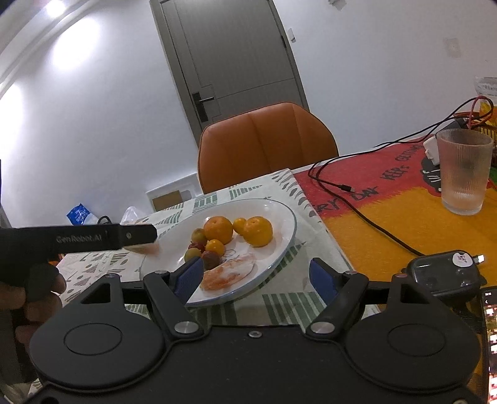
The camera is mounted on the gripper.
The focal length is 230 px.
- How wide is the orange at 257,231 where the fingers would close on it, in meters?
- approximately 0.040m
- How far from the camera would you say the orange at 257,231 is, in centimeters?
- approximately 28.1cm
